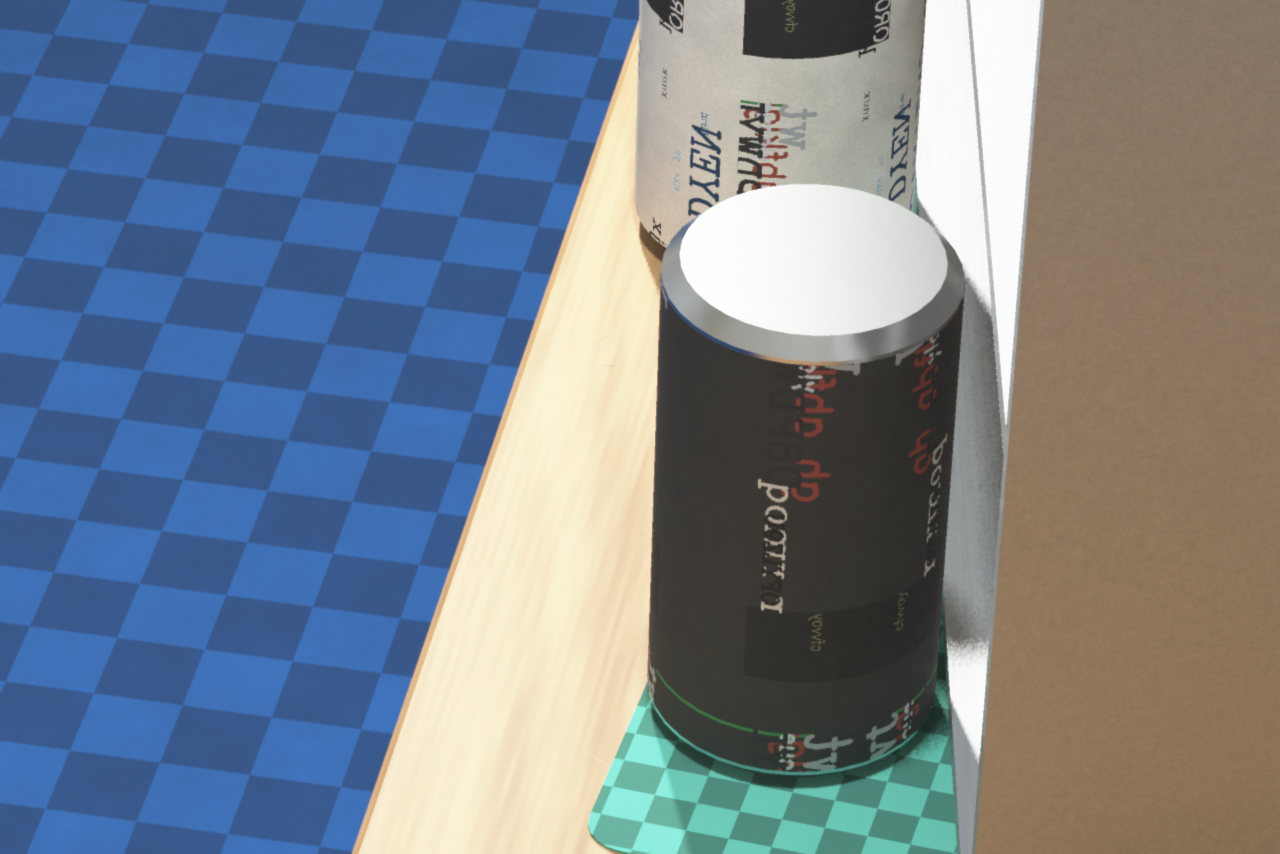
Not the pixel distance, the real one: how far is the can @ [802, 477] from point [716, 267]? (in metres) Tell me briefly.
The straight-line distance between the can @ [802, 477] and point [716, 267] is 0.049 m.
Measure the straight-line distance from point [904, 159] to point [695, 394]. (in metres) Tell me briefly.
Between point [904, 159] and point [695, 394], the distance is 0.219 m.
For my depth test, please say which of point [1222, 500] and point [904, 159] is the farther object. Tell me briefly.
Depth comparison of point [1222, 500] and point [904, 159]: the farther is point [904, 159].
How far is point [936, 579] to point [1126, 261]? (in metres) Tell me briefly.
A string stretched from point [936, 579] to point [1126, 261] would measure 0.173 m.
